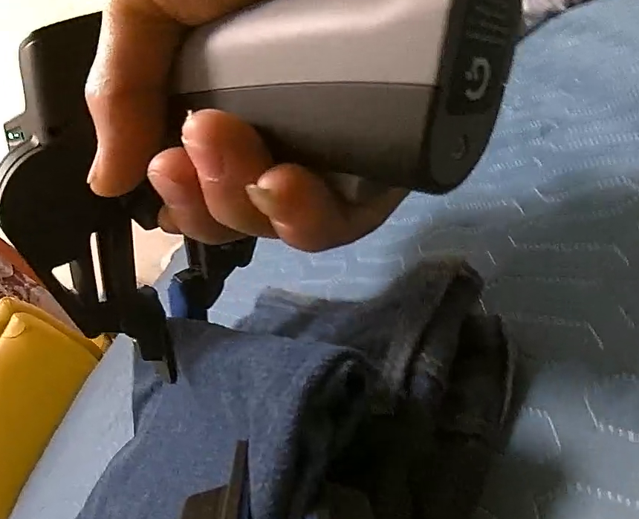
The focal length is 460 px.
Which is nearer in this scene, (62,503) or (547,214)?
(547,214)

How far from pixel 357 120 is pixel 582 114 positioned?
18.0 centimetres

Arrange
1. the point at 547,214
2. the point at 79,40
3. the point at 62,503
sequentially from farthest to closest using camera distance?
the point at 62,503
the point at 547,214
the point at 79,40

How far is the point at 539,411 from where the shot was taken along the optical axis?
0.11 metres

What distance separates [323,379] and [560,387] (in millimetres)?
67

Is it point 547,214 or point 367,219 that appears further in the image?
point 547,214

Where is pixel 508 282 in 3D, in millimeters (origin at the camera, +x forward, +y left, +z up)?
(164, -71, -7)

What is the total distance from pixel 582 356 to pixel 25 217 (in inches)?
7.15

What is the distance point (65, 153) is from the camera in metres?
0.14

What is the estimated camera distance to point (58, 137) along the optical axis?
13.3 cm

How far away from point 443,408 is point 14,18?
2.53 m

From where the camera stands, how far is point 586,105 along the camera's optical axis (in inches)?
7.87

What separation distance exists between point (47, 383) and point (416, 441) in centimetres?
170.4

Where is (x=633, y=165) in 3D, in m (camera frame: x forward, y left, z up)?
(0.146, -0.121, 0.042)

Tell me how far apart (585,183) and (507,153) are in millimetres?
75

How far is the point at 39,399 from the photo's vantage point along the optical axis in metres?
1.41

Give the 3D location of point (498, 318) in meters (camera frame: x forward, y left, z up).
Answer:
(0.144, -0.060, -0.018)

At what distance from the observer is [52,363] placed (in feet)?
4.75

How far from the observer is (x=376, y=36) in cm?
7.0

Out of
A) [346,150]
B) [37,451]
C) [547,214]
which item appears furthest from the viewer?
[37,451]

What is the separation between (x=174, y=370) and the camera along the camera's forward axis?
224mm

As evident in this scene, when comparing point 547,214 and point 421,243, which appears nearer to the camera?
point 547,214

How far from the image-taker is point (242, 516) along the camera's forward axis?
88 mm
